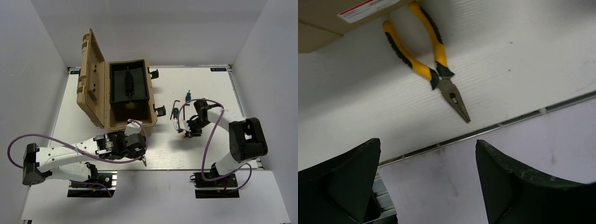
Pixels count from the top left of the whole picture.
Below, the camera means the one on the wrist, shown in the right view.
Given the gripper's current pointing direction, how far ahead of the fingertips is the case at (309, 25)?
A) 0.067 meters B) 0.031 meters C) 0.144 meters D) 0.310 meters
A
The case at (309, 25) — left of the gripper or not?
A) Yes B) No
A
